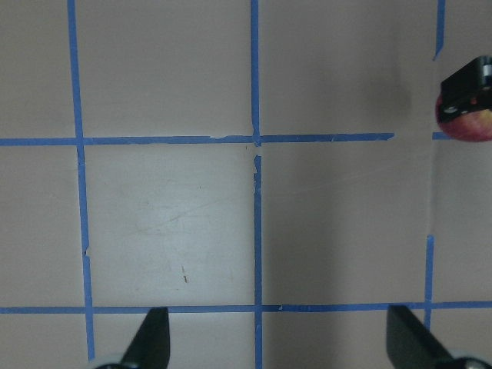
[request] If the gripper moves 0.1 m in the direction it points, is it still short of the dark apple, or not? (Y/N)
[reply] Y
[request] Tell me the sideways offset of the dark apple relative to the end effector.
[reply] right 0.228 m
[request] What up/down adjustment of the end effector, in its own frame, centers it on the dark apple?
[reply] up 0.095 m
